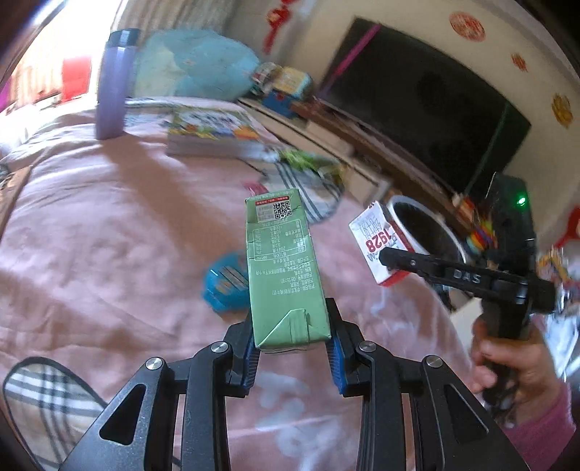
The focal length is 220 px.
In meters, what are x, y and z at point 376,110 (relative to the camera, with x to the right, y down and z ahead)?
(0.468, -0.777, 1.020)

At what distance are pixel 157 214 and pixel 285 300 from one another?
165mm

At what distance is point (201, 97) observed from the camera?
107.2cm

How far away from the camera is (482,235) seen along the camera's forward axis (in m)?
0.827

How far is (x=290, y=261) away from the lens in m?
0.104

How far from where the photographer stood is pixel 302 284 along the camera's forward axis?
98 mm

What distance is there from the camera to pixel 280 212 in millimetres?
115

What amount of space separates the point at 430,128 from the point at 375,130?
317mm

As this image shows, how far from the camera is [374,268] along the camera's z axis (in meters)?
0.210

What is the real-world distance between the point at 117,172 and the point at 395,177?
3.828ft

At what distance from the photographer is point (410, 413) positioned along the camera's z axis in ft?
0.443

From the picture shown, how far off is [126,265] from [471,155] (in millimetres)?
1351

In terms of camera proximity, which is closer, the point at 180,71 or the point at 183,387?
the point at 183,387

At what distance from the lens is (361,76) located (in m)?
0.955

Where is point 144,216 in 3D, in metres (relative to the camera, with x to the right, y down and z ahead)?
(-0.139, -0.031, 0.178)

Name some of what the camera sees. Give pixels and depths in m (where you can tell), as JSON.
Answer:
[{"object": "green drink carton", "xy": [285, 268], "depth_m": 0.102}, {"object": "pink bedspread", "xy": [91, 254]}]

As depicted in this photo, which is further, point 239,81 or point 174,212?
point 239,81

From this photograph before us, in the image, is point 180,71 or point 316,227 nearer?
point 316,227
